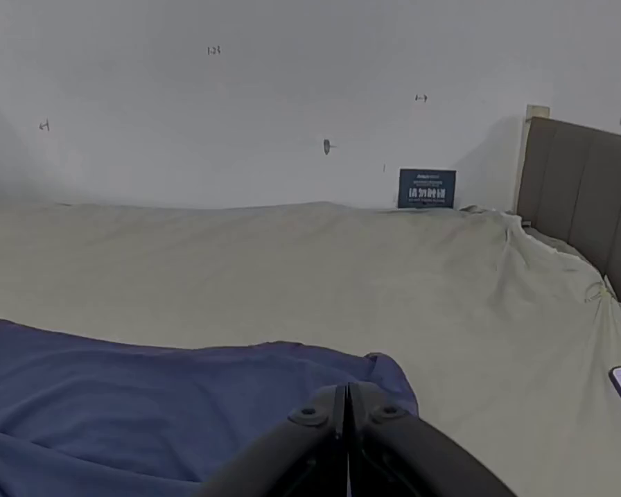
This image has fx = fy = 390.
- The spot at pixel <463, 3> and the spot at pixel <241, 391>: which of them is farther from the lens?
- the spot at pixel <463, 3>
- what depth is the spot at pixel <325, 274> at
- 75.1cm
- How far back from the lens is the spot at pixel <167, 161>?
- 117.4cm
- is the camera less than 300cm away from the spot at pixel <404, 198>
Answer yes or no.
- yes
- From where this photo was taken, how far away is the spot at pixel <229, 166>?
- 117.1cm
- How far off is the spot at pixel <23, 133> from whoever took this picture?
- 115.7cm
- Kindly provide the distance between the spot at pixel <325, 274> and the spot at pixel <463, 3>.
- 88.3cm
